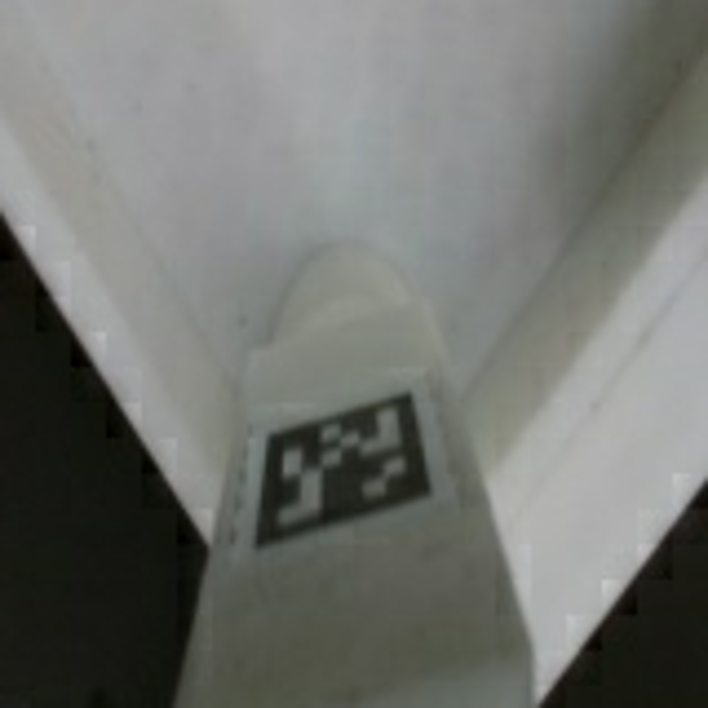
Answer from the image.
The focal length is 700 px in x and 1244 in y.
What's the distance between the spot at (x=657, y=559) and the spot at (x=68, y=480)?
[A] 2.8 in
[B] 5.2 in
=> B
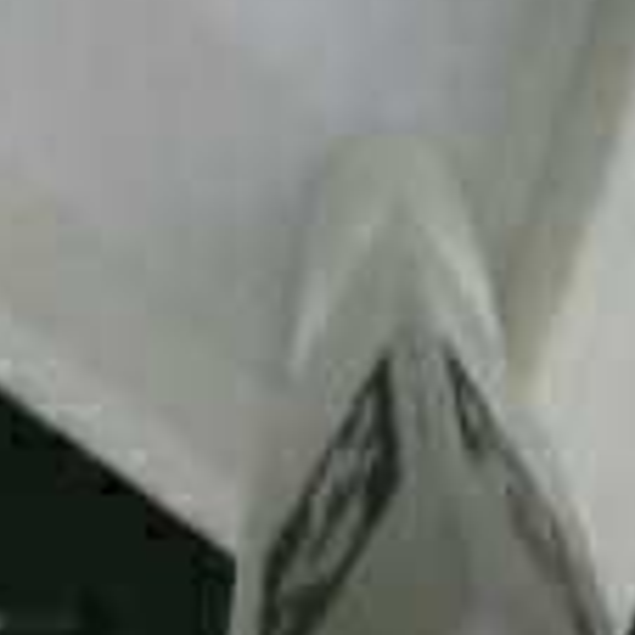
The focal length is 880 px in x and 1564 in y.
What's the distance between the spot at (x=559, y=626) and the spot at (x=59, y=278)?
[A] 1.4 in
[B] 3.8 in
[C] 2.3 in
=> B
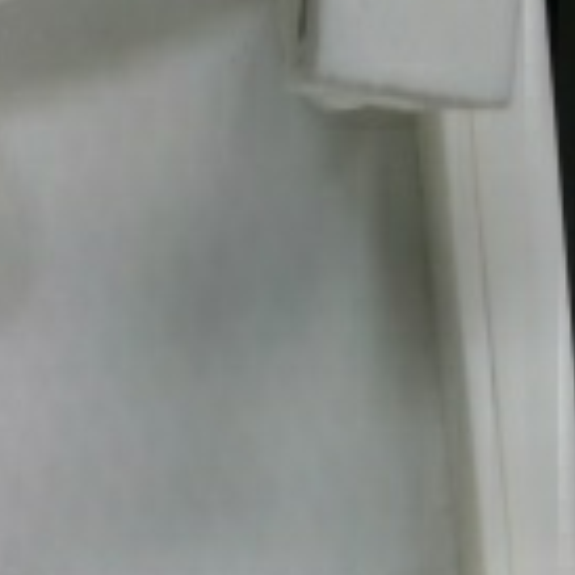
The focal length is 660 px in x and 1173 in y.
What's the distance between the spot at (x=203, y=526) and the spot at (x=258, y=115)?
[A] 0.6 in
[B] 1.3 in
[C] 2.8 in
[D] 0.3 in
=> C
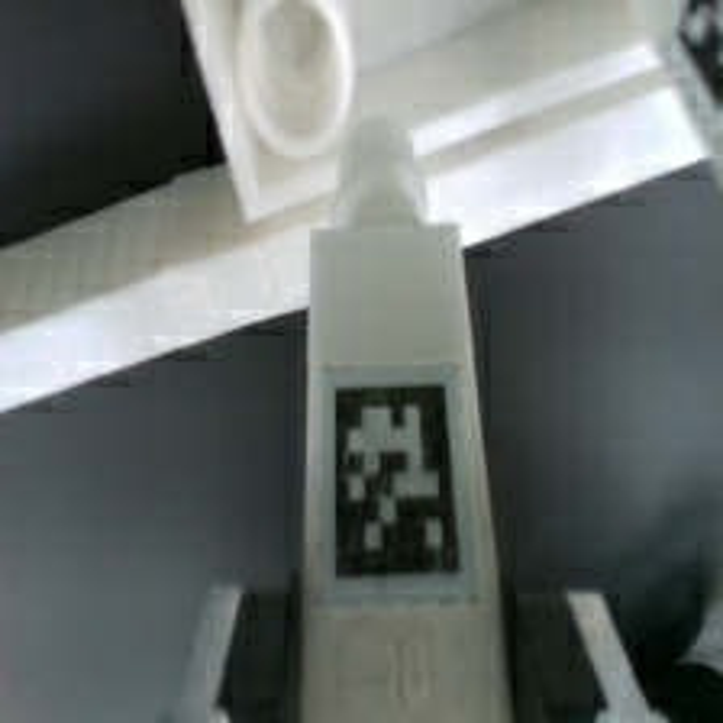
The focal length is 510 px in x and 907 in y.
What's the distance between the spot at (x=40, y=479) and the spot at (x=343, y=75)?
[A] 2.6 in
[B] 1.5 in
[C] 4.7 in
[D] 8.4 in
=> D
